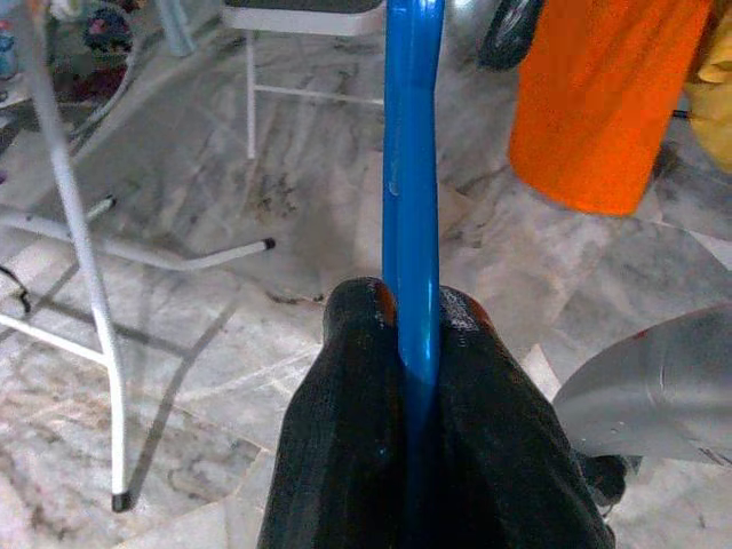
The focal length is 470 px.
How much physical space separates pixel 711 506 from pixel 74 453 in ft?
3.466

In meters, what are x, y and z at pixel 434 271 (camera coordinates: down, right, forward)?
(0.000, 0.010, 0.075)

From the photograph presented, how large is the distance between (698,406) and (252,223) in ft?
3.118

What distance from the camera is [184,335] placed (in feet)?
3.032

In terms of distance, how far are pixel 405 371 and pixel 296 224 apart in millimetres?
1022

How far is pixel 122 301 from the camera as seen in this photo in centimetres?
98.2

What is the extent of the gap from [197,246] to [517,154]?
0.800 metres

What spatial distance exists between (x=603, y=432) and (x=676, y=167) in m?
1.037

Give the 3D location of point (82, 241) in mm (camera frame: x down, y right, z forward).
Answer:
(-46, -401, 645)

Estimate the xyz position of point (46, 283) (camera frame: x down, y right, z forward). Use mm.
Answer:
(19, -704, 1003)

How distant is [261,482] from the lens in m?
0.763

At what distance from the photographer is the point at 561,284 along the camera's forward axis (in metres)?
0.963

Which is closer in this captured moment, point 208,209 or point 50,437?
point 50,437

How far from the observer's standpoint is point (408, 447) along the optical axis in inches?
2.47

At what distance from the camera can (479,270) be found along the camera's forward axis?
997 mm

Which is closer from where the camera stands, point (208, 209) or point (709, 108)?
point (709, 108)

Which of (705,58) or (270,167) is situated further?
(270,167)

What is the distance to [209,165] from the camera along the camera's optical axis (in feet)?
3.941

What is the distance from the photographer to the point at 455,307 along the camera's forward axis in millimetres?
76

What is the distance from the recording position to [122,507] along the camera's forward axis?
739 millimetres

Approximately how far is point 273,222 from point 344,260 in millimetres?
205
